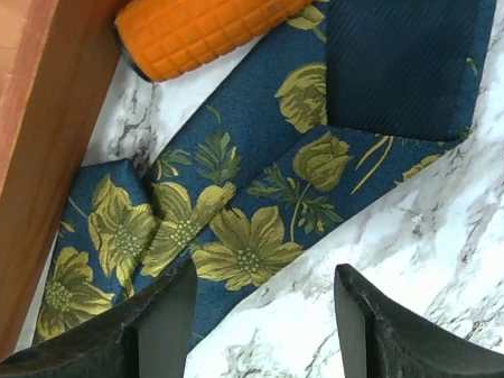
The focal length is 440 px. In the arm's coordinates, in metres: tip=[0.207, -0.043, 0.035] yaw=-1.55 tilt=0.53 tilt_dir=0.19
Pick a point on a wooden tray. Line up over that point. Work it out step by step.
Wooden tray: pixel (18, 147)
Where the gripper would land: (270, 251)
Gap right in the image ≈ -0.061 m
Gap up in the image ≈ 0.048 m
Image right, in the arm's axes = (cos(yaw), sin(yaw)) = (cos(-1.55), sin(-1.55)) = (0.021, -1.000)
Image up, in the arm's axes = (-sin(yaw), cos(yaw)) = (1.000, 0.021)
Move = gap right × image right + gap up × image up = -0.061 × (0.021, -1.000) + 0.048 × (1.000, 0.021) = (0.047, 0.062) m
Goal = tip + move = (0.207, -0.043) + (0.047, 0.062) = (0.254, 0.019) m
Distance to move = √(0.047² + 0.062²) = 0.078 m
Lined up to begin with (within 0.02 m)? 0.078 ≥ 0.02, so no
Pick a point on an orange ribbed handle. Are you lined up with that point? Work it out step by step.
Orange ribbed handle: pixel (220, 1)
Where the gripper would land: (270, 251)
Gap right in the image ≈ -0.009 m
Gap up in the image ≈ 0.084 m
Image right, in the arm's axes = (cos(yaw), sin(yaw)) = (cos(-1.55), sin(-1.55)) = (0.021, -1.000)
Image up, in the arm's axes = (-sin(yaw), cos(yaw)) = (1.000, 0.021)
Move = gap right × image right + gap up × image up = -0.009 × (0.021, -1.000) + 0.084 × (1.000, 0.021) = (0.084, 0.011) m
Goal = tip + move = (0.207, -0.043) + (0.084, 0.011) = (0.291, -0.032) m
Distance to move = √(0.084² + 0.011²) = 0.085 m
Lined up (within 0.02 m)? 0.085 ≥ 0.02, so no
